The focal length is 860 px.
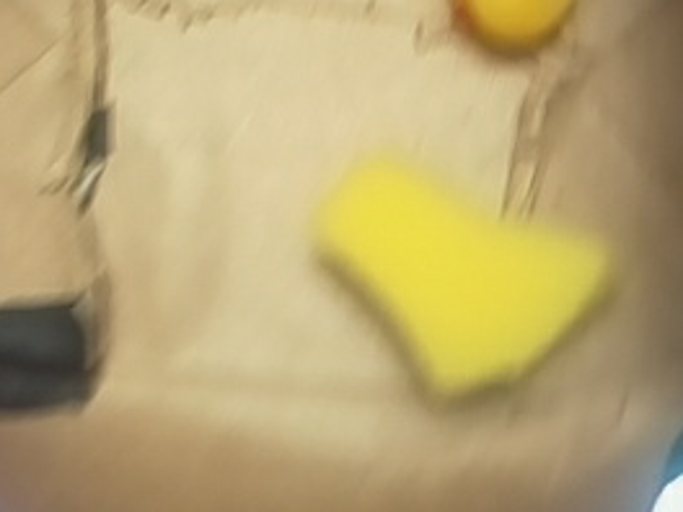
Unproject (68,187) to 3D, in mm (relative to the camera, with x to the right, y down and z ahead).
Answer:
(-70, -17, 215)

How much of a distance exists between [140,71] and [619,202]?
0.408ft

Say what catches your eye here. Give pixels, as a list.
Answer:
- sponge [461, 280]

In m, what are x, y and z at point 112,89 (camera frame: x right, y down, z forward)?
(-0.060, -0.043, 0.218)

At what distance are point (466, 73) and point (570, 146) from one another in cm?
3.1

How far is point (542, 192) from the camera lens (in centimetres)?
20.9

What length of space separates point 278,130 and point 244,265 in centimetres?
3.5

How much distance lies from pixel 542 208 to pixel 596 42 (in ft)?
0.143

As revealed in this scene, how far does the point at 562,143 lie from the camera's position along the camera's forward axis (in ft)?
0.691

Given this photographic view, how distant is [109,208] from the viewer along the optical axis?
215mm

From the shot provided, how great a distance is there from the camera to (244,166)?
215mm

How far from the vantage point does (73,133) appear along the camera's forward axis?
0.216m

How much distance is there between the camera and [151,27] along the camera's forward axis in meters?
0.219

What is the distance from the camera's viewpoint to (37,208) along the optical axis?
0.703ft

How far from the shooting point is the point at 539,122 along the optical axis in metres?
0.212
